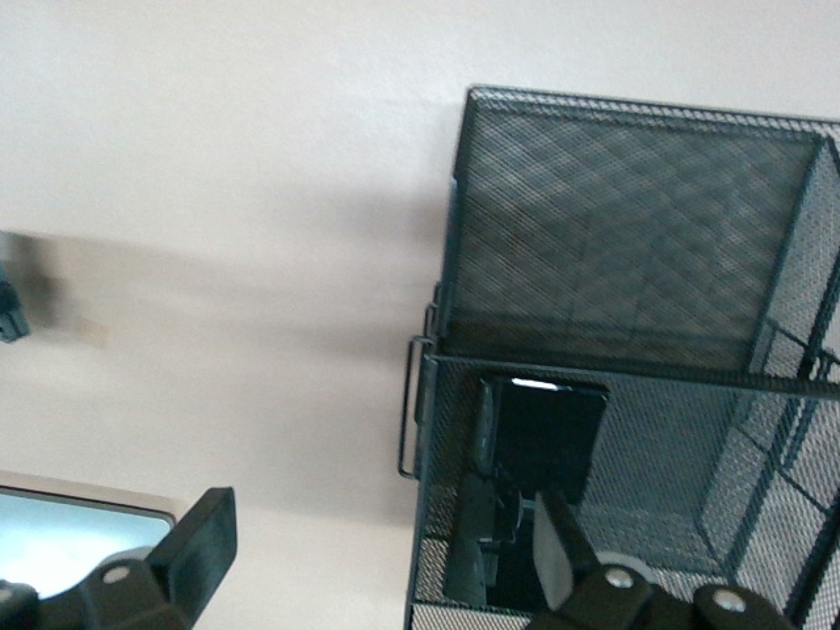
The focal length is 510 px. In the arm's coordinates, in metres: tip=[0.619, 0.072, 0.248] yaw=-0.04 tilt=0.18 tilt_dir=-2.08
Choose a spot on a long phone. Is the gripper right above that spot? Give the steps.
Long phone: at (544, 446)
Spot straight below the gripper: (418, 370)
Offset right in the picture ≈ 0.070 m
Offset up in the picture ≈ -0.045 m
Picture right, in the arm's axes = (cos(yaw), sin(yaw)) = (cos(-0.04), sin(-0.04)) = (0.999, -0.040)
Picture up, in the arm's axes = (-sin(yaw), cos(yaw)) = (0.040, 0.999)
Move = offset right × picture right + offset up × picture up = 0.070 × (0.999, -0.040) + (-0.045) × (0.040, 0.999) = (0.068, -0.048) m
Goal = tip + move = (0.619, 0.072) + (0.068, -0.048) = (0.687, 0.024) m
Length of the move = √(0.068² + (-0.048)²) = 0.083 m
Lined up (within 0.02 m)? 0.083 ≥ 0.02, so no
